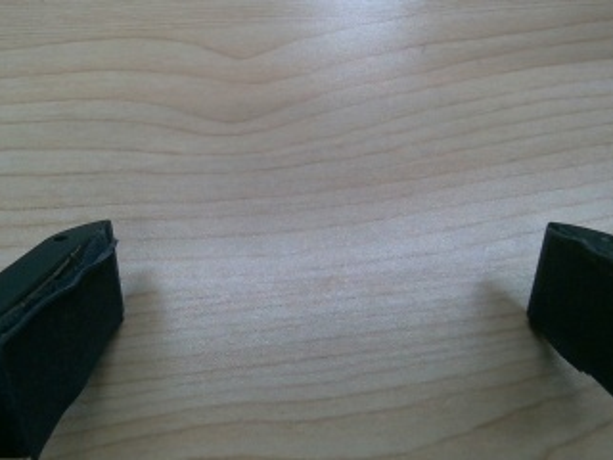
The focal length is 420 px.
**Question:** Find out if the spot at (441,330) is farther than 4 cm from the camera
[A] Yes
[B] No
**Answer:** [A] Yes

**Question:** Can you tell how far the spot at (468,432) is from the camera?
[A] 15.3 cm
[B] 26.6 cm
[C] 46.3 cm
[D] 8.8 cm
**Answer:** [D] 8.8 cm

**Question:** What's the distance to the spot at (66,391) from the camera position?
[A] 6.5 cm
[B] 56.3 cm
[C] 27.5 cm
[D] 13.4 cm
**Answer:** [A] 6.5 cm

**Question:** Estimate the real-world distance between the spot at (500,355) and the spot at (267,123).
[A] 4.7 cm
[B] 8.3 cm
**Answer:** [B] 8.3 cm

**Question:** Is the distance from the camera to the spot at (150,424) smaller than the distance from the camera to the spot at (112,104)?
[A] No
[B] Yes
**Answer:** [B] Yes

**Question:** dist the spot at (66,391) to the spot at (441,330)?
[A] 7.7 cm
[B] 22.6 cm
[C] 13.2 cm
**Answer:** [A] 7.7 cm

